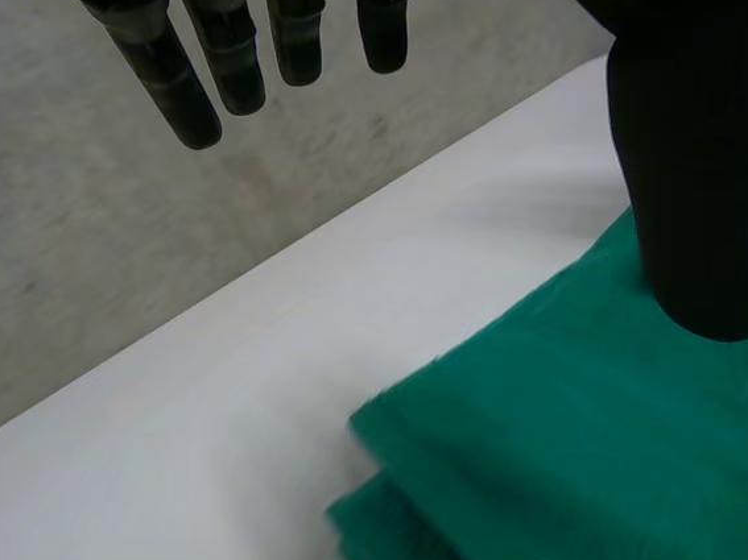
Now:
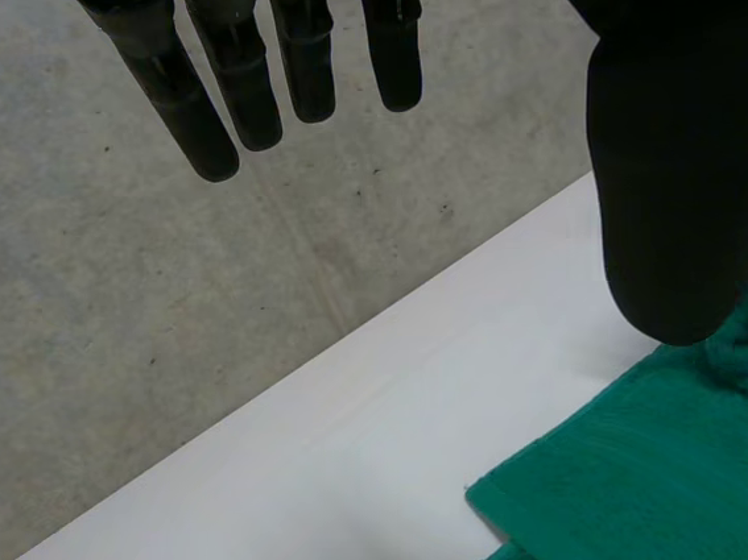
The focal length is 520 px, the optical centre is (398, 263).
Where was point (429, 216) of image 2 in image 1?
[358, 132]
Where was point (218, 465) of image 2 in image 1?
[101, 400]
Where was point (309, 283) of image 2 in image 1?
[218, 203]
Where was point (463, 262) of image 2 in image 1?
[396, 184]
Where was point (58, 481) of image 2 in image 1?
out of view
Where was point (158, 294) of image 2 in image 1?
[31, 210]
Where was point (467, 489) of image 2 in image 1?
[352, 415]
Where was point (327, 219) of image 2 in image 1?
[238, 130]
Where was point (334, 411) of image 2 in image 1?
[232, 338]
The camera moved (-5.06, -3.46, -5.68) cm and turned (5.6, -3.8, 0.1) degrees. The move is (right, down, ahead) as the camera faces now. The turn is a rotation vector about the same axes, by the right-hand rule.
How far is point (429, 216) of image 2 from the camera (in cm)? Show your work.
Same point in image 1: (358, 132)
Lens distortion: small
Without the rotation = (358, 132) rotated by (-5.6, 3.8, -0.1) degrees = (393, 185)
Shift in x = 393 − 429 = -36 px
Pixels from centre = 393 − 398 = -5 px
Depth = (focal length × move right − pixels from centre × move ahead) / shift = (520 × (-5.06) − (-5) × (-5.68)) / (-36) = (-2631.2 − 28.4) / (-36) = -2659.6 / (-36) = 73.9 cm
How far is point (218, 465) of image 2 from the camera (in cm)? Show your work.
Same point in image 1: (101, 400)
Lens distortion: small
Without the rotation = (101, 400) rotated by (-5.6, 3.8, -0.1) degrees = (137, 451)
Shift in x = 137 − 218 = -81 px
Pixels from centre = 137 − 398 = -261 px
Depth = (focal length × move right − pixels from centre × move ahead) / shift = (520 × (-5.06) − (-261) × (-5.68)) / (-81) = (-2631.2 − 1482.48) / (-81) = -4113.68 / (-81) = 50.8 cm
